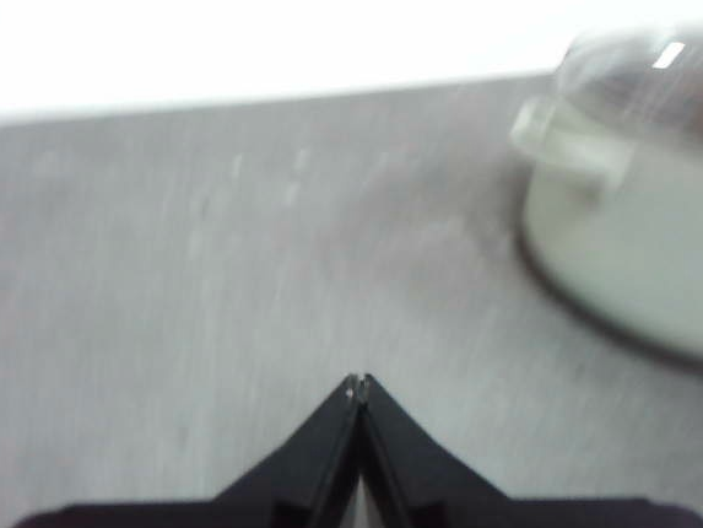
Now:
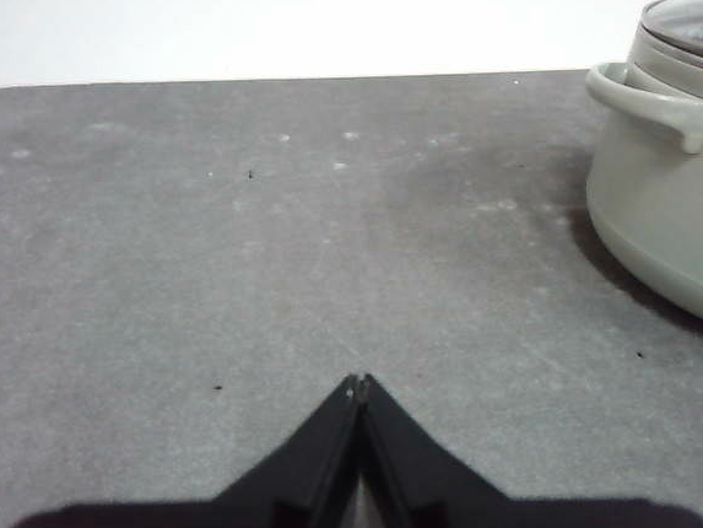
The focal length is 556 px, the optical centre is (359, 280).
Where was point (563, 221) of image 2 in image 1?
[509, 238]
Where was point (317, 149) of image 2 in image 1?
[269, 175]
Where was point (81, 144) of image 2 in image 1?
[29, 182]
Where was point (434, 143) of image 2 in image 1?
[383, 164]
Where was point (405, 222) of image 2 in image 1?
[359, 248]
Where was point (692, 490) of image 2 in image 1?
hidden
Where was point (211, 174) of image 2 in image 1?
[165, 208]
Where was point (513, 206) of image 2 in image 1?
[460, 226]
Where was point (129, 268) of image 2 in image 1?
[90, 313]
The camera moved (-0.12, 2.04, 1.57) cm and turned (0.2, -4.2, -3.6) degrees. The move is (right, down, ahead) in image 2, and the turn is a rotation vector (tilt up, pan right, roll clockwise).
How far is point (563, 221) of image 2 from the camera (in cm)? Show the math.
Same point in image 1: (509, 238)
Lens distortion: small
Without the rotation = (509, 238) rotated by (-0.2, 4.2, 3.6) degrees = (556, 250)
Parallax in y = 250 - 221 = 29 px
Pixels from centre = 250 - 280 = -30 px
Depth = (focal length · move down - pixels from centre · move ahead) / parallax = (556 · 2.04 - (-30) · 1.57) / 29 = (1134.24 - (-47.1)) / 29 = 1181.34 / 29 = 40.7 cm
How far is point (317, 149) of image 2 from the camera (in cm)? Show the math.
Same point in image 1: (269, 175)
Lens distortion: small
Without the rotation = (269, 175) rotated by (-0.2, 4.2, 3.6) degrees = (317, 174)
Parallax in y = 174 - 149 = 25 px
Pixels from centre = 174 - 280 = -106 px
Depth = (focal length · move down - pixels from centre · move ahead) / parallax = (556 · 2.04 - (-106) · 1.57) / 25 = (1134.24 - (-166.42)) / 25 = 1300.66 / 25 = 52.0 cm
